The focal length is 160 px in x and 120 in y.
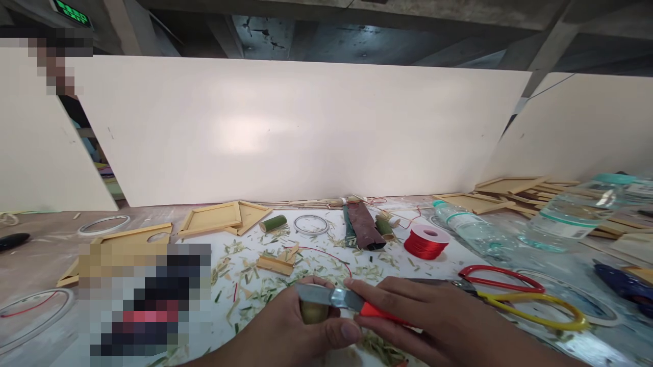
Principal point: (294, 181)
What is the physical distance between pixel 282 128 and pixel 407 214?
110.4cm

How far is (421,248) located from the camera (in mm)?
299

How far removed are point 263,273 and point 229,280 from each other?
5.6 cm

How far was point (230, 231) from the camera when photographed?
37.4 cm

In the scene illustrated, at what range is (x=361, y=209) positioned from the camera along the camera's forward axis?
451 mm

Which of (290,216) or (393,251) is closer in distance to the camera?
(393,251)

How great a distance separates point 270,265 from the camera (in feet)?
0.939

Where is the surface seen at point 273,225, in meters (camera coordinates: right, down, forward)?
(-0.051, 0.139, 0.387)

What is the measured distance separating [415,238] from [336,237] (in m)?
0.149

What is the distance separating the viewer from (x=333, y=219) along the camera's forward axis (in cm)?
43.2

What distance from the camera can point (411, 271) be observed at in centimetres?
28.1

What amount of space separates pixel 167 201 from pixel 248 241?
0.397 metres

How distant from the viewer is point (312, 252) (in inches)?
12.49

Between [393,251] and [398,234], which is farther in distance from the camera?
[398,234]

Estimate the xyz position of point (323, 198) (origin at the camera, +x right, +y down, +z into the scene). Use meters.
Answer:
(0.099, 0.076, 0.564)

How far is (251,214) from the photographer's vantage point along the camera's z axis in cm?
45.4

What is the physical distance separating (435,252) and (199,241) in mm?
471

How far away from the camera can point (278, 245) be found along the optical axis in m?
0.337

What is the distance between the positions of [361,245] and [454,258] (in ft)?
0.588

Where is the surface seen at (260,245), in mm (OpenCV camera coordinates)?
(-73, 177, 338)
